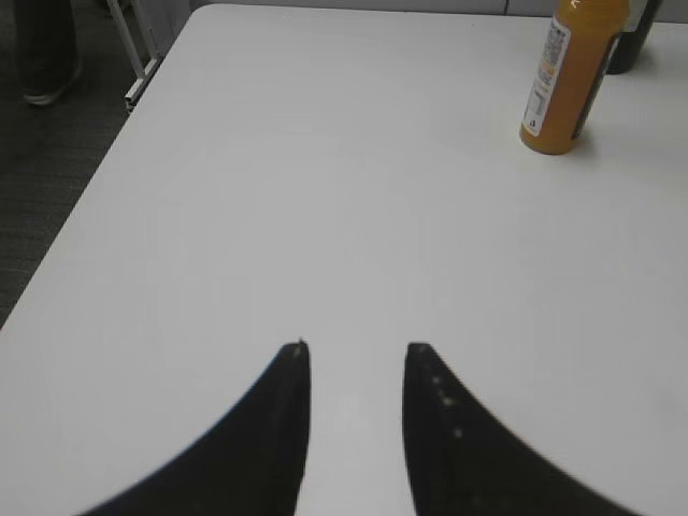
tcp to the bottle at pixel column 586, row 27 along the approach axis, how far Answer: 33.7 cm
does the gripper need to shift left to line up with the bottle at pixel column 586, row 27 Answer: no
